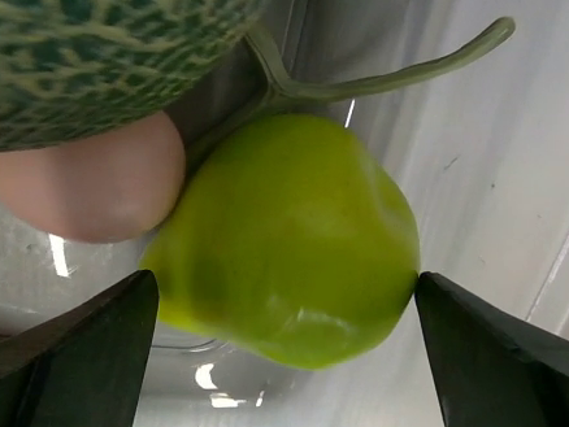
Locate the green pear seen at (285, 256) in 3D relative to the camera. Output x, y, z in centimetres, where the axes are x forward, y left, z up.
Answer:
(12.9, 0.3, -0.9)
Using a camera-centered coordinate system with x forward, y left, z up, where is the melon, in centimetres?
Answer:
(5.5, 2.8, 2.1)
